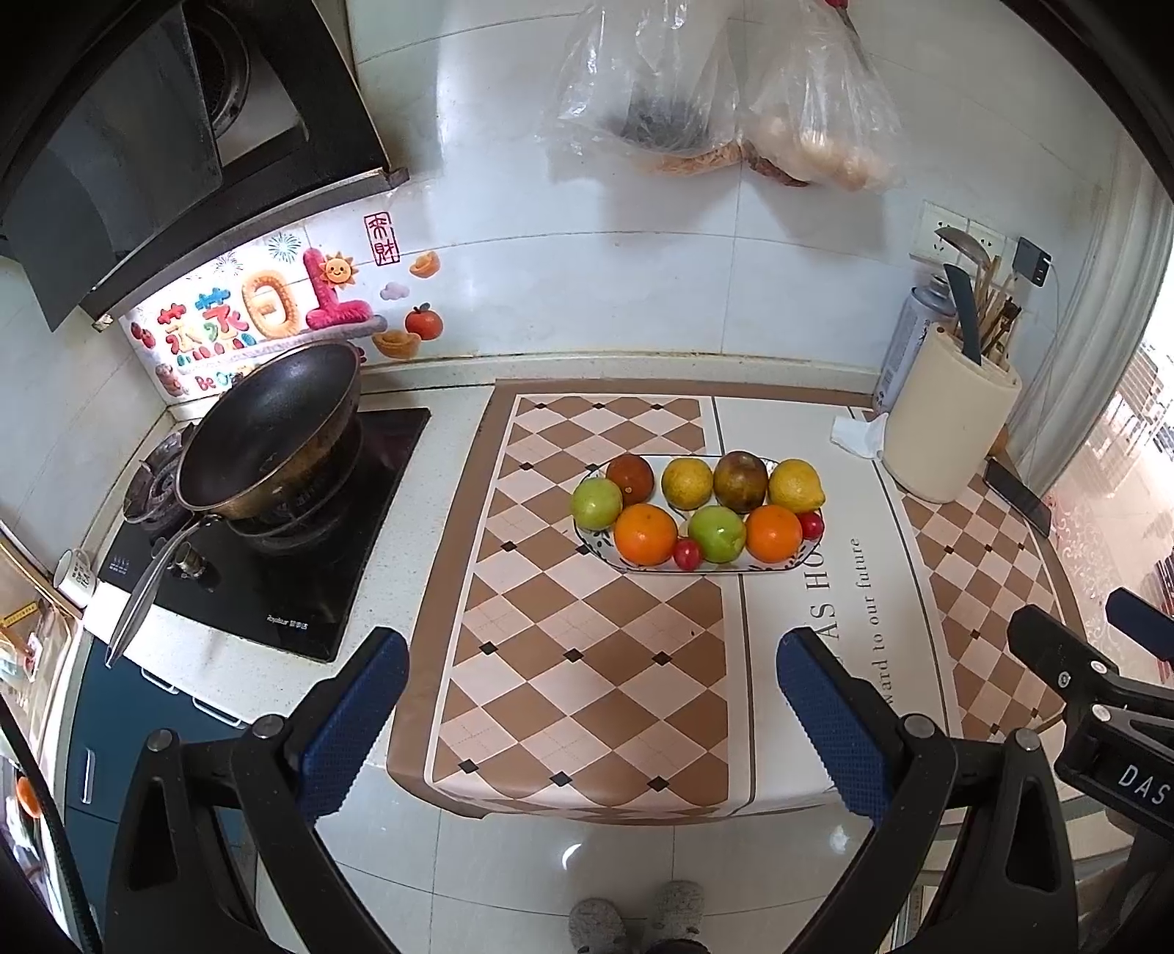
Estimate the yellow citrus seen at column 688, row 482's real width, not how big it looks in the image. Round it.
Somewhere near 6 centimetres.
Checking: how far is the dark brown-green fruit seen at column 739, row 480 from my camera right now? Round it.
The dark brown-green fruit seen at column 739, row 480 sits about 46 centimetres away.
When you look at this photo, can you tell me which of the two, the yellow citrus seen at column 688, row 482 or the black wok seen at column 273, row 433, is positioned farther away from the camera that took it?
The farther one is the black wok.
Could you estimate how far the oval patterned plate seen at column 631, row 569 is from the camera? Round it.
It's 45 centimetres away.
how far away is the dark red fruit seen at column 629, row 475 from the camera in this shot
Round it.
That's 47 centimetres.
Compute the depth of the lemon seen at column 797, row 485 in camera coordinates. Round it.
Around 44 centimetres.
